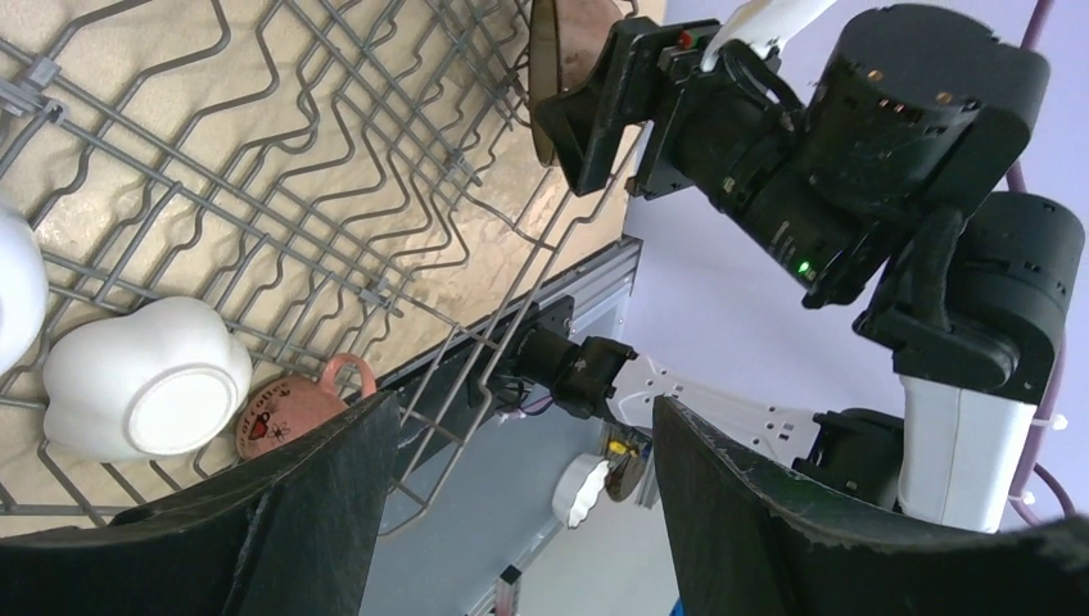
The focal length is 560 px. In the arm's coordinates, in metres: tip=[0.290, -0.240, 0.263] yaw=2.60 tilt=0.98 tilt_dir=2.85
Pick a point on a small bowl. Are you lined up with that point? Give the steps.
Small bowl: pixel (149, 371)
Spot straight below the gripper: (104, 181)
Gap right in the picture ≈ -0.029 m (as if seen from straight overhead; perspective puts the point's pixel right of the landing spot)
Gap up in the picture ≈ -0.080 m
Picture right, in the arm's axes = (cos(yaw), sin(yaw)) = (cos(2.60), sin(2.60)) = (-0.857, 0.516)
Picture up, in the arm's axes = (-sin(yaw), cos(yaw)) = (-0.516, -0.857)
Move = gap right × picture right + gap up × picture up = -0.029 × (-0.857, 0.516) + (-0.080) × (-0.516, -0.857) = (0.066, 0.054) m
Target = tip + move = (0.290, -0.240) + (0.066, 0.054) = (0.356, -0.186) m
Distance to move = √(0.066² + 0.054²) = 0.085 m
Lined up (within 0.02 m)? 0.085 ≥ 0.02, so no
